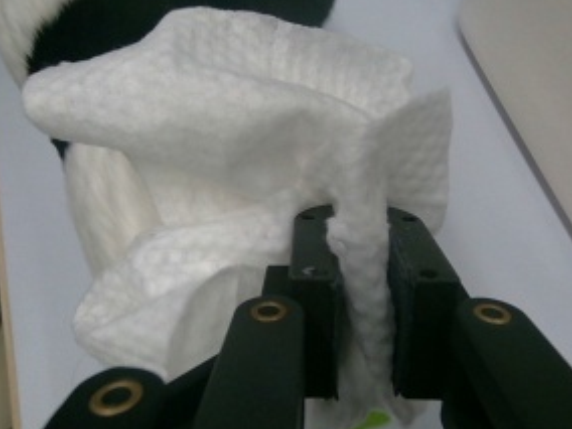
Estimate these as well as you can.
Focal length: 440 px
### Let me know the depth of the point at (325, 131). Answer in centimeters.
Roughly 9.5 cm.

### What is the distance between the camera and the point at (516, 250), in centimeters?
Approximately 22.8 cm.

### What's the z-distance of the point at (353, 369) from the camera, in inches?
I'd estimate 3.4 in.

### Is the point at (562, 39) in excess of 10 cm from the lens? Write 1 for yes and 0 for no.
1

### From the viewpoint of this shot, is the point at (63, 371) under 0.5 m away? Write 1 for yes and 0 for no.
1

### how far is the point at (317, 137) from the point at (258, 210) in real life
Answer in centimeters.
approx 2.5 cm

